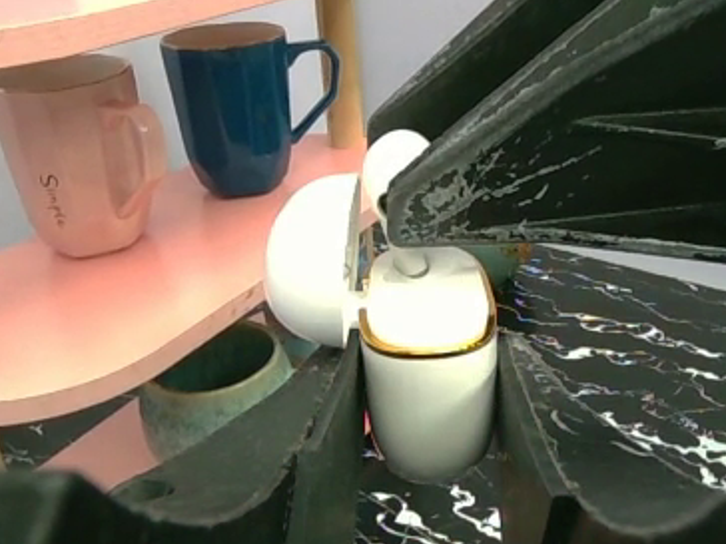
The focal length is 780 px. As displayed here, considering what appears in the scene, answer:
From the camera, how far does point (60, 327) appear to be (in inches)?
17.05

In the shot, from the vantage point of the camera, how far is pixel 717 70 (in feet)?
0.40

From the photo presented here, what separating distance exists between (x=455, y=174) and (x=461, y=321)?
2.5cm

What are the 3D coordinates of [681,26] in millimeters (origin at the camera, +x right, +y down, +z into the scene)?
(47, -36, 109)

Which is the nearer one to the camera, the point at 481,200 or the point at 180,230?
the point at 481,200

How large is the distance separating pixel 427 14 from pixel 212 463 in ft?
3.02

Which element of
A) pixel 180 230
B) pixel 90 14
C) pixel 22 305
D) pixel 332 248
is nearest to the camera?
pixel 332 248

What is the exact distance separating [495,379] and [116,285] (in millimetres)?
382

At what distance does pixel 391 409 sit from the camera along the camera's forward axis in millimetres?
122

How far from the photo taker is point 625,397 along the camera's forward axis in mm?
643

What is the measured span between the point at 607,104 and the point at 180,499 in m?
0.09

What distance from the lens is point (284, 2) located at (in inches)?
37.09

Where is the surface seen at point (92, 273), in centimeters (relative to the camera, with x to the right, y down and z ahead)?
(-16.1, 0.1, 48.4)

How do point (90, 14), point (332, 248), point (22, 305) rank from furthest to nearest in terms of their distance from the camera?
point (22, 305) > point (90, 14) > point (332, 248)

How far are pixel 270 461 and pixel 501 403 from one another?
0.05 m

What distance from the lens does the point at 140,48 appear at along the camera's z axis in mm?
786

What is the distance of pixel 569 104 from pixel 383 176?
0.116 feet

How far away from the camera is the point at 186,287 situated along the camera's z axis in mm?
461

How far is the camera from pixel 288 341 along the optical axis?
2.042ft

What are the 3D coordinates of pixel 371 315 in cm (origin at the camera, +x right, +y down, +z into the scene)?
(0.2, 0.7, 12.5)

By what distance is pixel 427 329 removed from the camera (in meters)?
0.12

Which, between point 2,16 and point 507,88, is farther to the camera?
point 2,16
